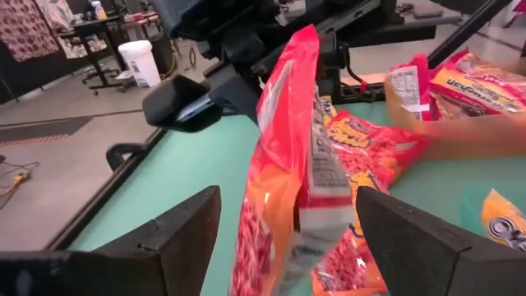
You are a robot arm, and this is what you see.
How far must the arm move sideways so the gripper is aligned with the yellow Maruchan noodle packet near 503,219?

6.2 inches right

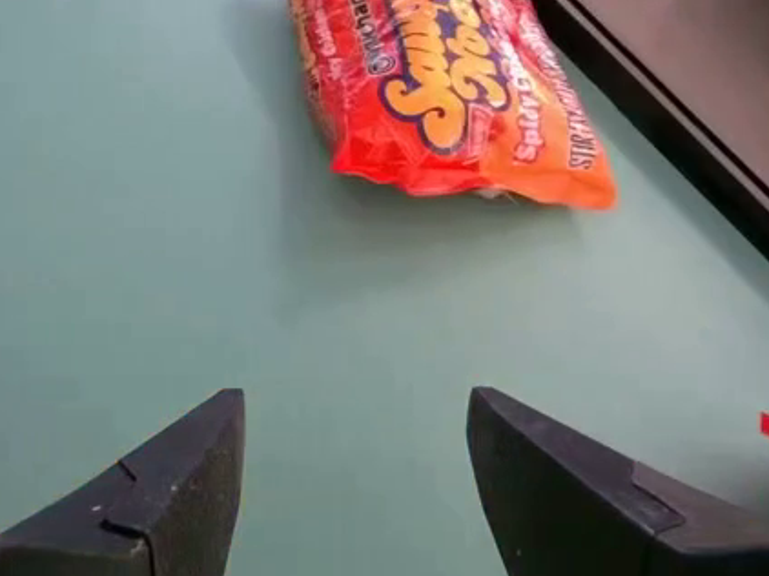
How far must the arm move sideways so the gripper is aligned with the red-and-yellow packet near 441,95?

1.3 inches right

